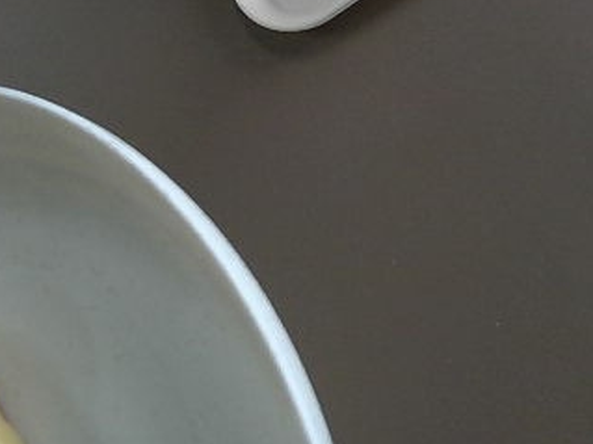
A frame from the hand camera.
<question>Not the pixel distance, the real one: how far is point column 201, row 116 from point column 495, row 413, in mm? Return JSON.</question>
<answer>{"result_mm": 187}</answer>
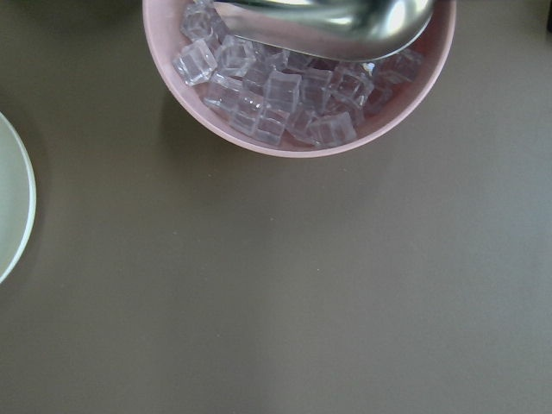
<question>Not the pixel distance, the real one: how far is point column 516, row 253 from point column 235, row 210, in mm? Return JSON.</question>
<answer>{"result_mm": 242}</answer>
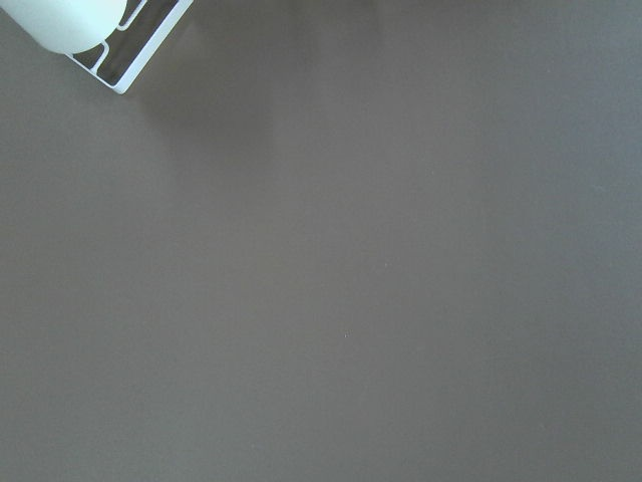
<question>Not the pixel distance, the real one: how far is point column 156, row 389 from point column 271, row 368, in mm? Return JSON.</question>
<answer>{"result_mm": 95}</answer>
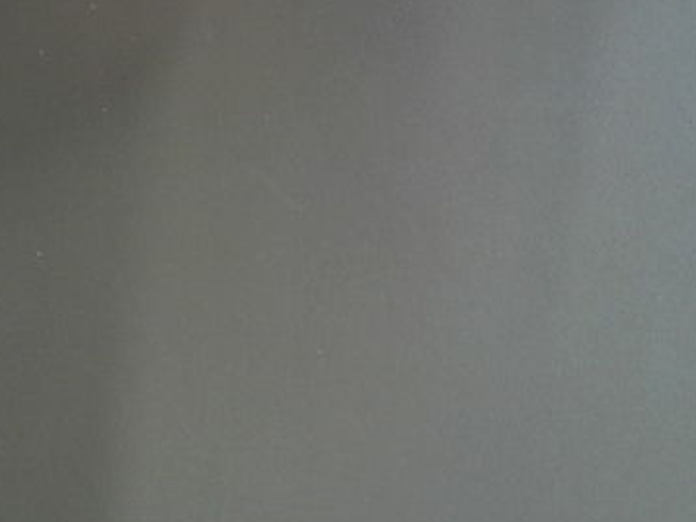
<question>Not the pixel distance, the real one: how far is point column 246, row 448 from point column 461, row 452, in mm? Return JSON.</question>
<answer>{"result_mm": 77}</answer>
